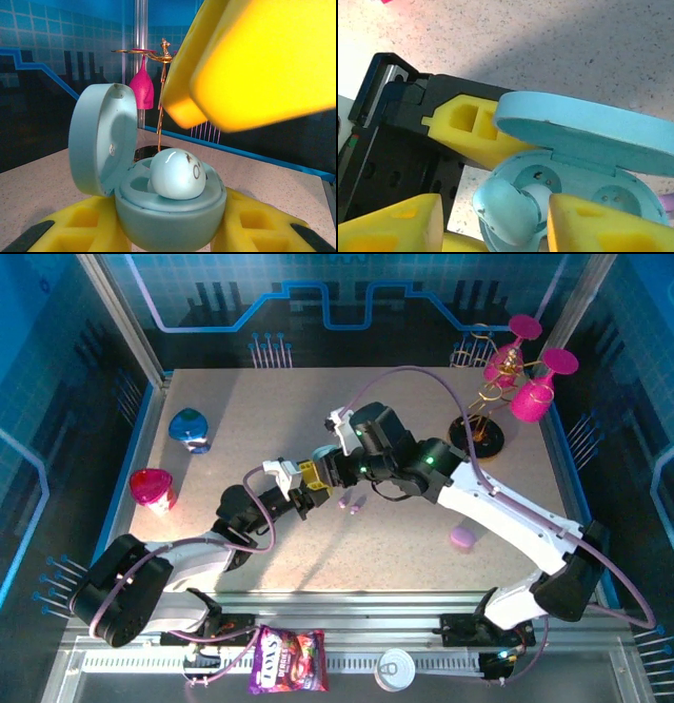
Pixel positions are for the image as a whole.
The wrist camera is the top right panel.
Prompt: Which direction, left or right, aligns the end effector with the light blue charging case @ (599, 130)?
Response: right

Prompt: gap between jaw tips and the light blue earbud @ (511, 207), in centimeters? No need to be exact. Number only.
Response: 2

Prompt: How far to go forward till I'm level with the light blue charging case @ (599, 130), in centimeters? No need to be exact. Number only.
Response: 1

